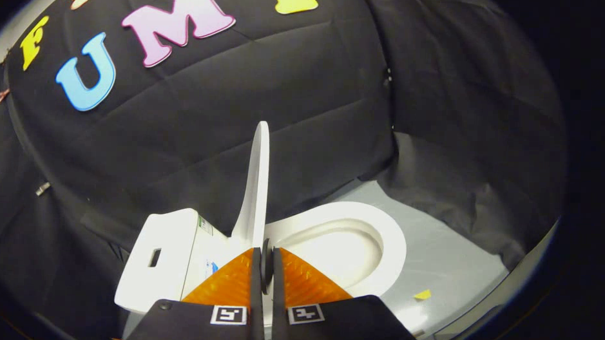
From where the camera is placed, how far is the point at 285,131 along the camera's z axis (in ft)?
2.501

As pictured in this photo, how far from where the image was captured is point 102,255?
26.53 inches

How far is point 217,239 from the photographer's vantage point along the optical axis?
1.702 feet

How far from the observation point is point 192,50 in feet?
1.671

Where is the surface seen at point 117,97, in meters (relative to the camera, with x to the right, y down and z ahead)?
(-0.647, -0.302, 0.493)

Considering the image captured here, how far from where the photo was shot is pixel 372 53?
685mm

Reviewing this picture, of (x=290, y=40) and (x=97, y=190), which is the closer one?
(x=290, y=40)

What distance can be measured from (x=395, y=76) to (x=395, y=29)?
24.3cm

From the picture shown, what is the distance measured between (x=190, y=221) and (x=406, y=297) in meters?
0.830

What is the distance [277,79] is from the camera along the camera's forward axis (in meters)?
0.648

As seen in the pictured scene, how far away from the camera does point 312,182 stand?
940 millimetres

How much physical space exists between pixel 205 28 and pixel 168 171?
63.4cm

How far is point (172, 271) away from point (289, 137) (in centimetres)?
63.3

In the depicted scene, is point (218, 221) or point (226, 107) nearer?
point (226, 107)

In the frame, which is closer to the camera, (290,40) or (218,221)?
(290,40)

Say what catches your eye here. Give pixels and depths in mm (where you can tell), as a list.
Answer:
- small yellow scrap [422,294]
- tank [158,259]: 351 mm
- pale grey floor [448,259]
- white toilet lid [256,182]

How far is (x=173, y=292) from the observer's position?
0.914 ft

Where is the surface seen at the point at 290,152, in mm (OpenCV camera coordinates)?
(-44, -79, 819)
